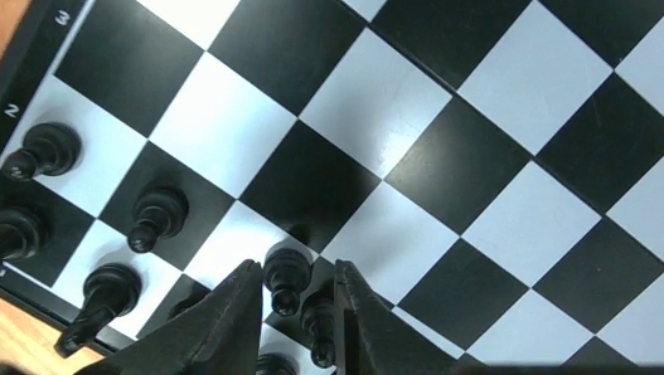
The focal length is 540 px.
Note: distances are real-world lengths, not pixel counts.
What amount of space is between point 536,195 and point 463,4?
0.203 feet

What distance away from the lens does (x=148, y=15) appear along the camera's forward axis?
0.15 m

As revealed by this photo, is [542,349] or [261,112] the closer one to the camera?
[261,112]

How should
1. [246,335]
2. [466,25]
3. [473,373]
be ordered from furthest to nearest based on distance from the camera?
1. [466,25]
2. [246,335]
3. [473,373]

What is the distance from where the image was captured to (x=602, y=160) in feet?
0.54

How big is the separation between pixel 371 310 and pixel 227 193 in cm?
7.5

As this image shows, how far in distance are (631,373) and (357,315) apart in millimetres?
69

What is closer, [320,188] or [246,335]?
[246,335]

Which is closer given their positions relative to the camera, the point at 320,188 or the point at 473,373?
the point at 473,373

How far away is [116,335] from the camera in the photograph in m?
0.18

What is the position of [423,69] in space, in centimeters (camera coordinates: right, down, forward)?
(2.6, -3.3, 15.3)

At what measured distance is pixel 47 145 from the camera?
5.86 inches

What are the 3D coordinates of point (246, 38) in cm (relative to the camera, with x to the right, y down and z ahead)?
(-2.3, -4.1, 14.9)

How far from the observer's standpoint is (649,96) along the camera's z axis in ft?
0.52

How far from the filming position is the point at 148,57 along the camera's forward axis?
15.0 centimetres

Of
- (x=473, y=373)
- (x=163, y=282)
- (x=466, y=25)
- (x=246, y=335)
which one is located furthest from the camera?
(x=163, y=282)

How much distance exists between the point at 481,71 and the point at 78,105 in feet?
0.38

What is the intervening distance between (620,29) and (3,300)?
20.7 centimetres

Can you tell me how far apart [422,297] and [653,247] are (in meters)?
0.07

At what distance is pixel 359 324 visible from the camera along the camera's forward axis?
96 mm

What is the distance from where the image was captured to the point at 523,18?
0.15m

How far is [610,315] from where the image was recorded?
7.23 inches

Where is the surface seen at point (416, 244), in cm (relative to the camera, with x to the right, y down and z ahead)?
(2.7, 1.8, 17.2)
